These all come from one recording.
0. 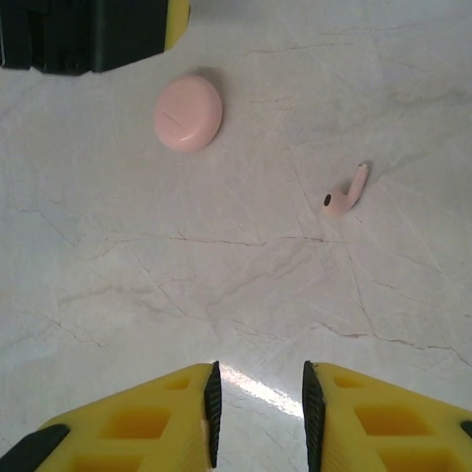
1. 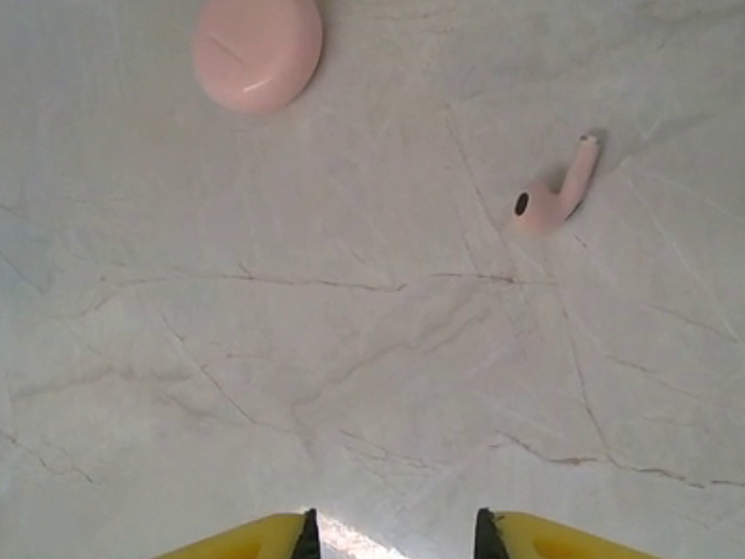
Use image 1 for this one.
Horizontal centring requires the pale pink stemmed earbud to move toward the left.
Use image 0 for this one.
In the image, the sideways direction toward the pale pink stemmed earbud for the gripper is right.
